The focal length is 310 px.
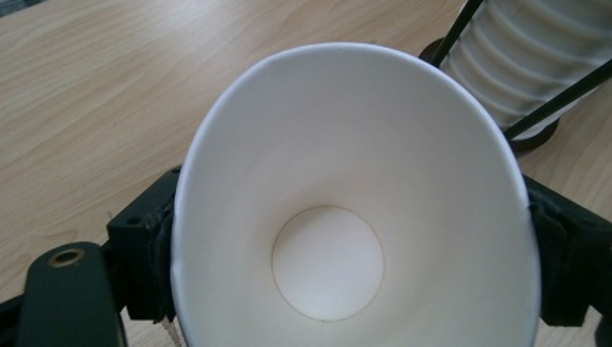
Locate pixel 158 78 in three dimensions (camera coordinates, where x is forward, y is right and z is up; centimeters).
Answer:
(22.6, -10.7, 6.9)

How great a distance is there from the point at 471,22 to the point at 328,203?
0.417 feet

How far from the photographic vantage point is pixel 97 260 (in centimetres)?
6.2

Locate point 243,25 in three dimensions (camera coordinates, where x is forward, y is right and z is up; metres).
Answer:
(0.253, -0.051, 0.120)

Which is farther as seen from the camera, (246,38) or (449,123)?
(246,38)

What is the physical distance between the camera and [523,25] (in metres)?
0.144

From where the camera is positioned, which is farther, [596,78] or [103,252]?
[596,78]

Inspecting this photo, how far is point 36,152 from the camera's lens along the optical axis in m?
0.197

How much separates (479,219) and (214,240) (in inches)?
2.84

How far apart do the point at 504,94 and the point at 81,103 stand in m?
0.268

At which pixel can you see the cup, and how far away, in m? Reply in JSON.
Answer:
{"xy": [328, 266], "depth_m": 0.151}

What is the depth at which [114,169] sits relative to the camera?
19.5 cm

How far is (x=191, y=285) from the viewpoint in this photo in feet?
0.234

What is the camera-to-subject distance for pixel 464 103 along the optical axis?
3.17 inches

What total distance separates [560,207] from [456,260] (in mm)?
30

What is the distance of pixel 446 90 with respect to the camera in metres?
0.082

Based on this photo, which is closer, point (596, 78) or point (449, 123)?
point (449, 123)

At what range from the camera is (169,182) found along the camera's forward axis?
0.081 m
